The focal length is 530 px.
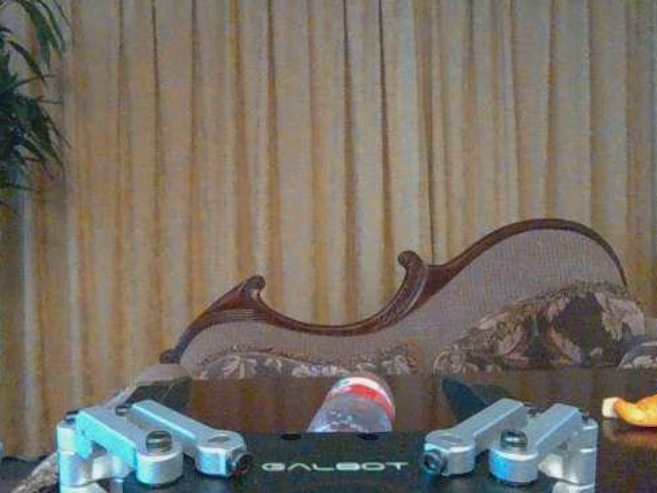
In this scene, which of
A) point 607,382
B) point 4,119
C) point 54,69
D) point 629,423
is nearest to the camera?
point 629,423

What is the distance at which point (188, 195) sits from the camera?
241.8 cm

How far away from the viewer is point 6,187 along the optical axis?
71.64 inches

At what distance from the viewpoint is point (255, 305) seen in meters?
1.897

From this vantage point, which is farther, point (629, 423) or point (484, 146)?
point (484, 146)

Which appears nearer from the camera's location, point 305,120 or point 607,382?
point 607,382

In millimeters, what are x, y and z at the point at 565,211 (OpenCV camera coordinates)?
(1117, -164, 2592)

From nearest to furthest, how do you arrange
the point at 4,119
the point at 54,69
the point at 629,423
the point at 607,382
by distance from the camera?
the point at 629,423
the point at 607,382
the point at 4,119
the point at 54,69

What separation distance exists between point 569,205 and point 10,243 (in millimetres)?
2612

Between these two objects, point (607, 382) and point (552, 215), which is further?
point (552, 215)

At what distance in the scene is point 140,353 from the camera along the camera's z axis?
240.8 cm

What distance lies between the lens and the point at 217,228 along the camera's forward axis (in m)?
2.420

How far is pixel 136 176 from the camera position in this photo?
7.855 ft

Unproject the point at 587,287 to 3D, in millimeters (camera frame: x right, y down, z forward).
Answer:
(828, 131, 1756)

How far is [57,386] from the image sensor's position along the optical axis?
7.669ft

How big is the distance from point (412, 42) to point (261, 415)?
2.263 meters

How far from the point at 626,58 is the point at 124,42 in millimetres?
2364

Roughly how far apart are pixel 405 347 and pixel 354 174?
947mm

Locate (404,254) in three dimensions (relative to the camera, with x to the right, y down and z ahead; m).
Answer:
(0.276, 0.031, 1.990)

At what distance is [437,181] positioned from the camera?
8.359 feet

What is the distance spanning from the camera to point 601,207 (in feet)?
8.619

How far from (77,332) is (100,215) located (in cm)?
54.4

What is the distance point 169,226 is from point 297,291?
26.09 inches
